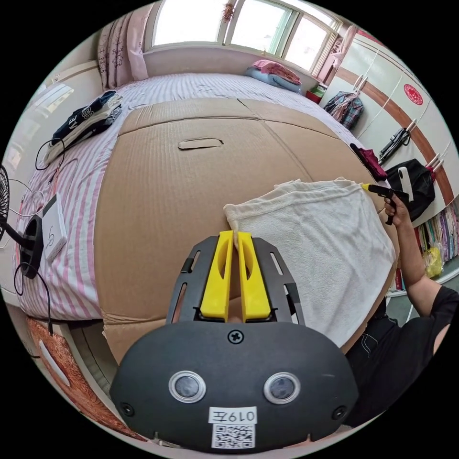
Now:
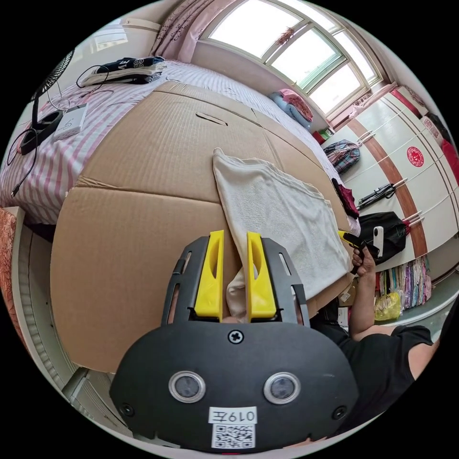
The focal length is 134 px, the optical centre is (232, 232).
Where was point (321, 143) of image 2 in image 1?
[319, 102]
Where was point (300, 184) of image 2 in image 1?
[332, 188]
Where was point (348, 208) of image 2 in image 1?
[377, 175]
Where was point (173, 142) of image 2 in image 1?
[170, 221]
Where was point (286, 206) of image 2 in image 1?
[329, 237]
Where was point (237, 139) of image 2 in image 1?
[244, 161]
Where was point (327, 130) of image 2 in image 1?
[318, 86]
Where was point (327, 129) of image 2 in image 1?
[318, 86]
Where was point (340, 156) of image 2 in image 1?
[344, 110]
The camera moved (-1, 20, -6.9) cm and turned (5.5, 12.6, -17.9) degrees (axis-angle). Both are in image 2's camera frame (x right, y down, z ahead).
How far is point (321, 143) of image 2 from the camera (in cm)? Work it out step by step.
In image 1: (319, 102)
Lens distortion: too large to triangulate
Depth by eye ≈ 256.8 cm
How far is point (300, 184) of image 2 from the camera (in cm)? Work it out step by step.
In image 1: (332, 188)
Lens distortion: too large to triangulate
Depth by eye ≈ 54.1 cm
